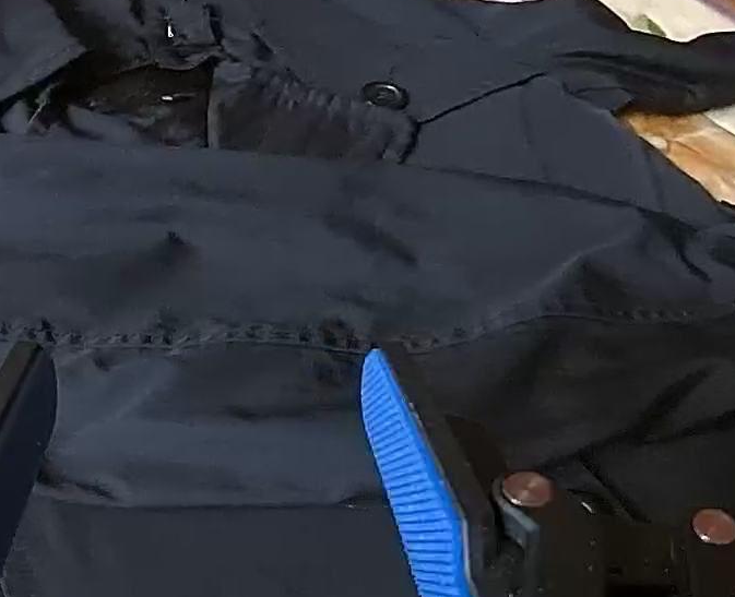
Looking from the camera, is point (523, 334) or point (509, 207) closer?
point (523, 334)

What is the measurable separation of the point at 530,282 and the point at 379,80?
6.18 inches

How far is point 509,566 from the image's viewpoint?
0.076 metres

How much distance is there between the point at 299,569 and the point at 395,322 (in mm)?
92

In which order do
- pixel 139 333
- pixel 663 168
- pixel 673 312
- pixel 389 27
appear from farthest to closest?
pixel 389 27 → pixel 663 168 → pixel 673 312 → pixel 139 333

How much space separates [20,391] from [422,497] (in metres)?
0.059

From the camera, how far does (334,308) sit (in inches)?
9.24

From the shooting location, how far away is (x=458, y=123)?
33.2cm

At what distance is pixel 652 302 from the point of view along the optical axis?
0.245 metres

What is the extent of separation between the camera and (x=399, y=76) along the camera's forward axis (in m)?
0.352

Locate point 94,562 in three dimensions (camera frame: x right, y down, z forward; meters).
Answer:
(-0.069, 0.074, 0.162)

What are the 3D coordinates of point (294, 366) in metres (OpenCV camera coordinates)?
(-0.023, 0.021, 0.213)

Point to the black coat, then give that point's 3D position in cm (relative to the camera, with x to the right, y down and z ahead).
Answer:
(291, 246), at (-2.7, -1.9, 23.8)

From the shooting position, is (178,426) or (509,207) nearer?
(178,426)

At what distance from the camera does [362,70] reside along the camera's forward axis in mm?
350

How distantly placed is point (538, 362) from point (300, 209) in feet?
0.330

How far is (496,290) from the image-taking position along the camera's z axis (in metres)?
0.244

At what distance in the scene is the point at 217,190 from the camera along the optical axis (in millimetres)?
240
